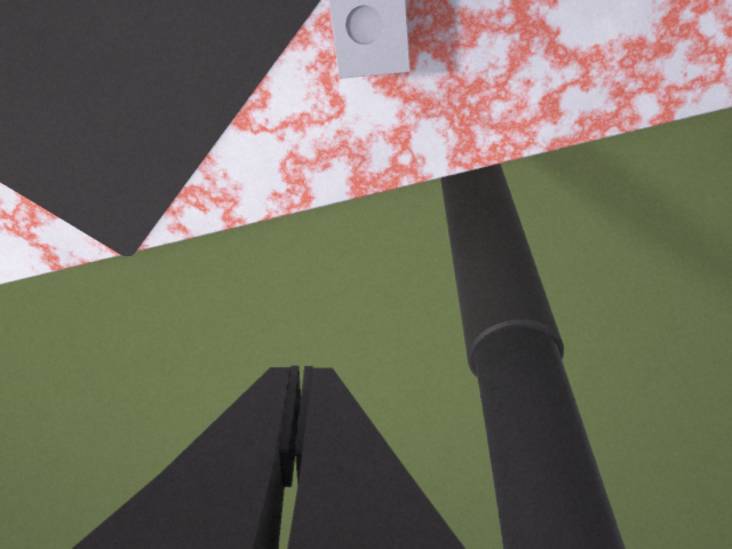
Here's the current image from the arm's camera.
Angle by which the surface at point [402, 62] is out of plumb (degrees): 90°
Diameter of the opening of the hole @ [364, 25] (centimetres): 2.2cm
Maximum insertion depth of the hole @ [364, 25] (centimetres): 0.4cm
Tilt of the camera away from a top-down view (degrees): 36°
